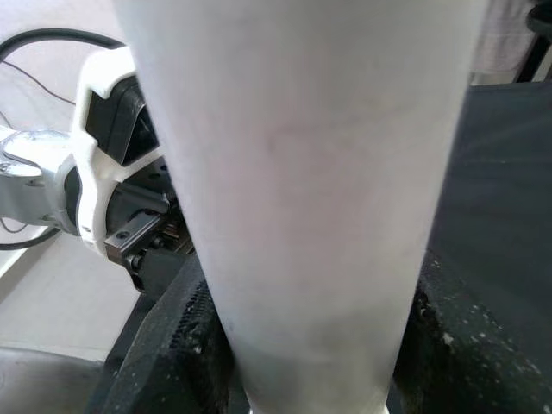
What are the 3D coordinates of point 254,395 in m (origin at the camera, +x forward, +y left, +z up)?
(0.073, 0.004, -0.040)

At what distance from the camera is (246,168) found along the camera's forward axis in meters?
0.045

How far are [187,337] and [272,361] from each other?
16mm

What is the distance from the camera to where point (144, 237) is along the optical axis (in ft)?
0.523

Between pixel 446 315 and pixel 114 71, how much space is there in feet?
0.437

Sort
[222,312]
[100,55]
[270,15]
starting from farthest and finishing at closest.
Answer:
[100,55] > [222,312] > [270,15]

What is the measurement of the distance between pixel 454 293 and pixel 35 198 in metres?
0.233

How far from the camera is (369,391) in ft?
0.222

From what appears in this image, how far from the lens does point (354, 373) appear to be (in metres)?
0.062

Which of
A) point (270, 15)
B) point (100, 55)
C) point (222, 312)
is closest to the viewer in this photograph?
point (270, 15)

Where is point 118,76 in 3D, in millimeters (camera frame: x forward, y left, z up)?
(131, 58, 47)

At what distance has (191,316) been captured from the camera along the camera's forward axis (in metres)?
0.063

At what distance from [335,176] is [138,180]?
0.142 m

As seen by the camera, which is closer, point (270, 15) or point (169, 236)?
point (270, 15)

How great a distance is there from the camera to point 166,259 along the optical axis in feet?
0.496

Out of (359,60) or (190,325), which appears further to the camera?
(190,325)

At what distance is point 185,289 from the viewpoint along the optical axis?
6.9 centimetres

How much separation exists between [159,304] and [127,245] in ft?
0.315

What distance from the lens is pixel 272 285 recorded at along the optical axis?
5.2 centimetres

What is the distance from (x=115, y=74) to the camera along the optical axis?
0.429ft

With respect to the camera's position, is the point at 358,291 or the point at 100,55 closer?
the point at 358,291

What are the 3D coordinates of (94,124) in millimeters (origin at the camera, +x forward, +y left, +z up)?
(138, 71, 31)

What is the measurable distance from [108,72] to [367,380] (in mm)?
131
